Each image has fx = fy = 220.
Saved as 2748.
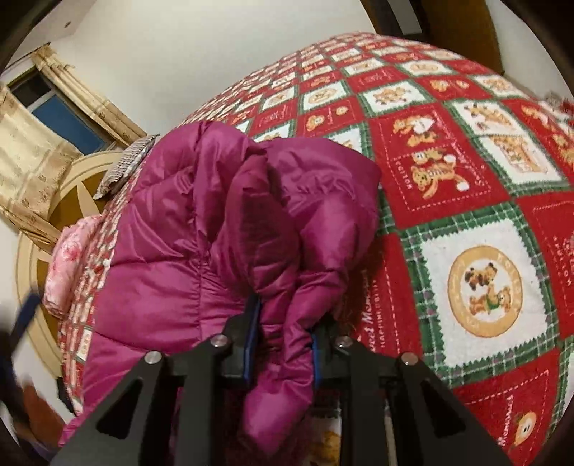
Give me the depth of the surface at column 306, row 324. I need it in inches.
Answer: 3.6 in
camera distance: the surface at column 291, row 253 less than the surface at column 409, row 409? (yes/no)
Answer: no
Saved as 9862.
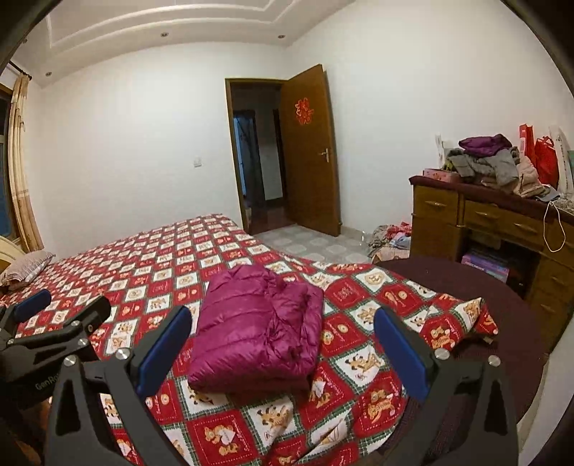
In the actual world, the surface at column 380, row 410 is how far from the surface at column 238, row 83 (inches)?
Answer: 118.3 in
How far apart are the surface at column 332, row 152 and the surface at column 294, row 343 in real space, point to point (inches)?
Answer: 87.3 in
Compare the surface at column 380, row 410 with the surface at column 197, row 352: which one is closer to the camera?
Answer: the surface at column 380, row 410
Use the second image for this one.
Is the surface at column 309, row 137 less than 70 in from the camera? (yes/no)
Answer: no
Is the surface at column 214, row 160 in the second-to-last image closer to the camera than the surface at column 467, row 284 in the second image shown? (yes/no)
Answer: yes
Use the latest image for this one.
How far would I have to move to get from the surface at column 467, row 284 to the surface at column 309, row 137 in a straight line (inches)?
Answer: 93.1 in
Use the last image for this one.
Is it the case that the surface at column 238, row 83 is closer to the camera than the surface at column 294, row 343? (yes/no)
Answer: no
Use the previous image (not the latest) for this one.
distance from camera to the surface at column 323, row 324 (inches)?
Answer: 3.6 in
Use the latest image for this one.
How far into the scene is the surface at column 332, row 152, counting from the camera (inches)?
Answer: 84.2 in
